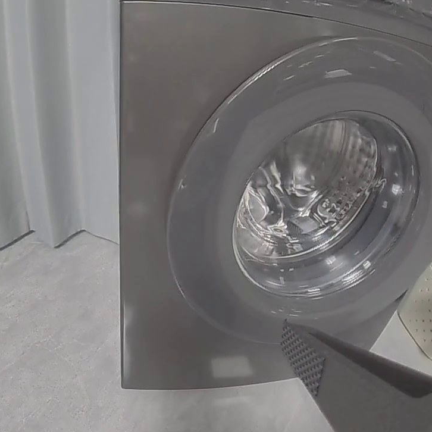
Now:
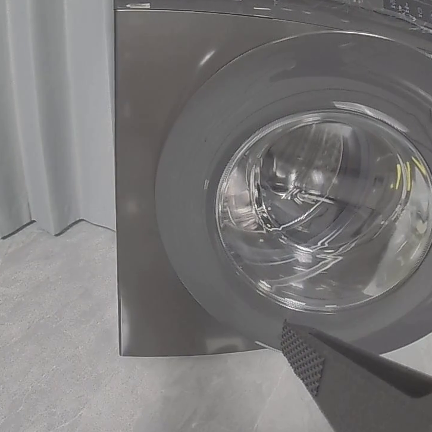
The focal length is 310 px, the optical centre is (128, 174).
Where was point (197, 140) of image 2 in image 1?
[220, 164]
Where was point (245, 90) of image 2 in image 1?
[279, 104]
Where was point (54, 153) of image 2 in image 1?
[54, 161]
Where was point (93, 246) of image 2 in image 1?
[94, 261]
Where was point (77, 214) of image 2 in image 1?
[78, 224]
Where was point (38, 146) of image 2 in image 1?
[37, 153]
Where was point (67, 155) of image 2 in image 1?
[68, 163]
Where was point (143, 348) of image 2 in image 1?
[147, 381]
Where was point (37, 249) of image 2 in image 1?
[35, 263]
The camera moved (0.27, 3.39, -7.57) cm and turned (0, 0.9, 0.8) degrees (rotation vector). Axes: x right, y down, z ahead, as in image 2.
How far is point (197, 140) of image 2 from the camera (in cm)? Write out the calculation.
Same point in image 1: (220, 164)
Lens distortion: small
With the camera's turn undone = (220, 164) rotated by (0, -0.9, -0.8) degrees = (215, 163)
Shift in y = 163 - 140 = 23 px
Pixels from centre = 163 - 174 = -11 px
Depth = (focal length · move down - pixels from centre · move ahead) / shift = (310 · 3.39 - (-11) · (-7.57)) / 23 = (1050.9 - 83.27) / 23 = 967.63 / 23 = 42.1 cm
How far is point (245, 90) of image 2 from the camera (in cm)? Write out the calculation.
Same point in image 1: (279, 104)
Lens distortion: too large to triangulate
Estimated depth ≈ 39.2 cm
